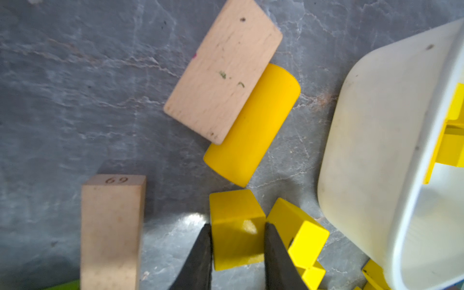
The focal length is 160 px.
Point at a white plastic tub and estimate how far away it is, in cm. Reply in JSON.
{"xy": [400, 218], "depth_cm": 7.8}
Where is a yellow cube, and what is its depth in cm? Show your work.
Location: (237, 213)
Endpoints: (212, 231), (264, 227)
Size in the image = √((264 − 212)² + (231 − 227)²) = 52 px
True size ≈ 2.8 cm
Distance = focal length × true size ÷ size in the image = 160 × 2.8 ÷ 52 = 8.6 cm
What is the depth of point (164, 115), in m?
0.093
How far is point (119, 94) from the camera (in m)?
0.084
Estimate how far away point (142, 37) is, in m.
0.083
